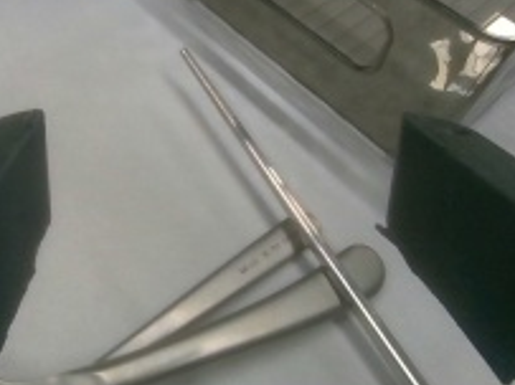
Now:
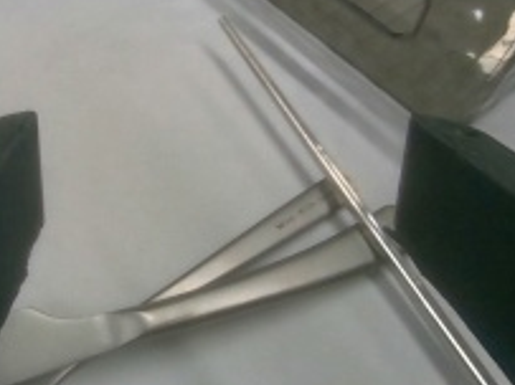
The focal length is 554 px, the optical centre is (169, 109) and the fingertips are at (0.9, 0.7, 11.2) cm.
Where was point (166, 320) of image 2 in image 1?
[124, 379]
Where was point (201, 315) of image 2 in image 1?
[161, 371]
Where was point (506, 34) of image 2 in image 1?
[468, 69]
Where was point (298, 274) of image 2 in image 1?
[262, 323]
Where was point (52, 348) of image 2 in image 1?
out of view
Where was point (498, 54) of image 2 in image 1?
[461, 89]
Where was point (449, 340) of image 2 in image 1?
out of view
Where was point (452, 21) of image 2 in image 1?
[415, 55]
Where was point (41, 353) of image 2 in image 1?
out of view
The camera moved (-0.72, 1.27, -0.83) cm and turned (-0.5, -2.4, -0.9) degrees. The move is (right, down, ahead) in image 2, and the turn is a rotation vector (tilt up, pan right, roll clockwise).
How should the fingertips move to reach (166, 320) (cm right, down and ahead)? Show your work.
Same point in image 1: (124, 379)
Lens distortion: small
Corrected for the turn = (124, 379) rotated by (0.5, 2.4, 0.9) degrees = (143, 372)
Disparity in y = 372 - 320 = 52 px
Pixels from centre = 372 - 109 = 263 px
Depth = (focal length * move down - pixels from centre * move ahead) / disparity = (554 * 1.27 - 263 * (-0.83)) / 52 = (703.58 - (-218.29)) / 52 = 921.87 / 52 = 17.7 cm
Right of the camera = (x - centre x) * depth / focal length = (166 - 169) * 17.7 / 554 = -0.1 cm
Down from the camera = (y - centre y) * depth / focal length = (320 - 109) * 17.7 / 554 = 6.7 cm
From the fingertips = (right, down, depth) - fingertips = (-0.1, 6.7, 17.7) - (0.9, 0.7, 11.2) = (-1.0, 6.0, 6.5) cm
If I closed now, would that point be between the fingertips? no
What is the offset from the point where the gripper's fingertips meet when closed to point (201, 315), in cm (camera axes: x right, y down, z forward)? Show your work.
Same point in image 1: (161, 371)
Lens distortion: small
Corrected for the turn = (161, 371) rotated by (0.5, 2.4, 0.9) degrees = (180, 365)
Disparity in y = 365 - 315 = 50 px
Pixels from centre = 365 - 109 = 256 px
Depth = (focal length * move down - pixels from centre * move ahead) / disparity = (554 * 1.27 - 256 * (-0.83)) / 50 = (703.58 - (-212.48)) / 50 = 916.06 / 50 = 18.3 cm
Right of the camera = (x - centre x) * depth / focal length = (201 - 169) * 18.3 / 554 = 1.1 cm
Down from the camera = (y - centre y) * depth / focal length = (315 - 109) * 18.3 / 554 = 6.8 cm
From the fingertips = (right, down, depth) - fingertips = (1.1, 6.8, 18.3) - (0.9, 0.7, 11.2) = (0.2, 6.1, 7.1) cm
If I closed now, would that point be between the fingertips? no
